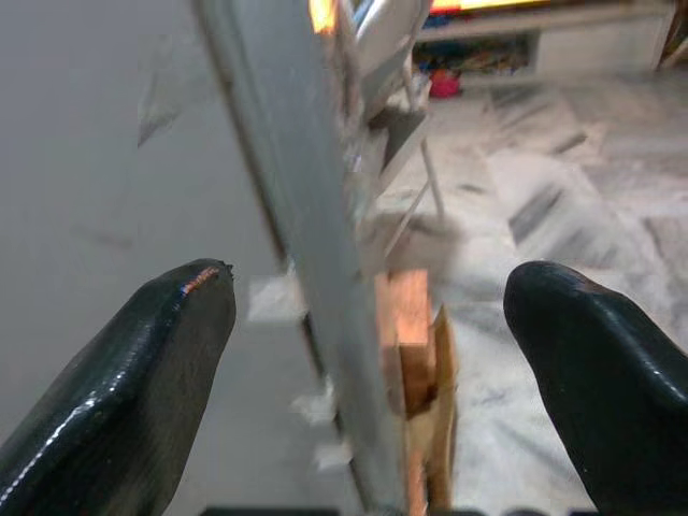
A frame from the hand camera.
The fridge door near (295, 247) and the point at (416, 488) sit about 26 inches from each other.
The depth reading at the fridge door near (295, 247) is 9 inches.
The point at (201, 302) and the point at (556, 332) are 3 inches apart.
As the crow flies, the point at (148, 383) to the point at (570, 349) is 3 inches.
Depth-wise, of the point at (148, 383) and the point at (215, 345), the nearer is the point at (148, 383).
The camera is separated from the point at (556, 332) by 3 inches.
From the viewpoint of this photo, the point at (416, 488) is 29 inches away.
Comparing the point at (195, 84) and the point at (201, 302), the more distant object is the point at (195, 84).
